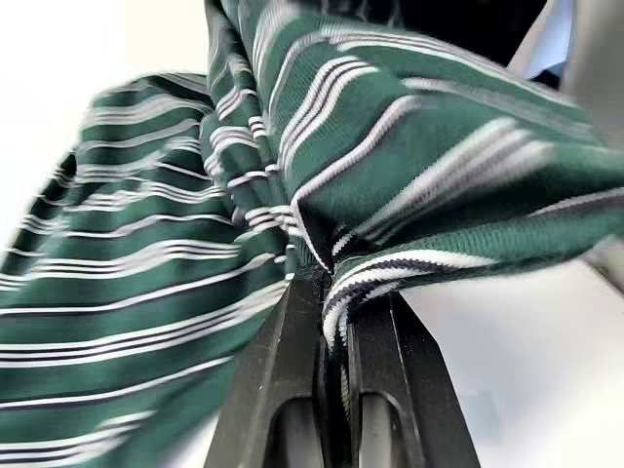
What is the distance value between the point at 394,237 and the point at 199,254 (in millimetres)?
82

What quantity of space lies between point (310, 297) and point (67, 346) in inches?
4.31

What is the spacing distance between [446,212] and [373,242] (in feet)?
0.06

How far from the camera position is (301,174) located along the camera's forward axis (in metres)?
0.07

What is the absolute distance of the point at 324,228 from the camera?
0.07m

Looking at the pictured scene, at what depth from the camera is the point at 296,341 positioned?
60 millimetres

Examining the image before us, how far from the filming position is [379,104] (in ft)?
0.20

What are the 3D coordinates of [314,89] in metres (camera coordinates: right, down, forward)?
(-0.002, -0.040, 0.074)

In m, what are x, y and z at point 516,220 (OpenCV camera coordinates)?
(0.036, -0.006, 0.056)

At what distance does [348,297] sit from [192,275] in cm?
7.5

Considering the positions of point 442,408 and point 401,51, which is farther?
point 401,51

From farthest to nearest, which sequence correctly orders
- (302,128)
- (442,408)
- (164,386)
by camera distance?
1. (164,386)
2. (302,128)
3. (442,408)

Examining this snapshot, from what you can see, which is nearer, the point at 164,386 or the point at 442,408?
the point at 442,408

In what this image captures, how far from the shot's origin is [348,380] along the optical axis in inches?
2.33

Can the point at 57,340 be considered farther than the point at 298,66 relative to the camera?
Yes

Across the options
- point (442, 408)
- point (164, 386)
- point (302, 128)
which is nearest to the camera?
point (442, 408)

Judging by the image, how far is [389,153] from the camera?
0.198ft

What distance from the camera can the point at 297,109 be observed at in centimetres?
7.8

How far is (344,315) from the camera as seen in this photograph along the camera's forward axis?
6.3 centimetres

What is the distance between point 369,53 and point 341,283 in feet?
0.19

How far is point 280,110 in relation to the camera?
8.5 centimetres

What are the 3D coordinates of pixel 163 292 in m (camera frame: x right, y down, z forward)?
(-0.060, 0.016, 0.112)

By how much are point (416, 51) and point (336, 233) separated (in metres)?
0.05
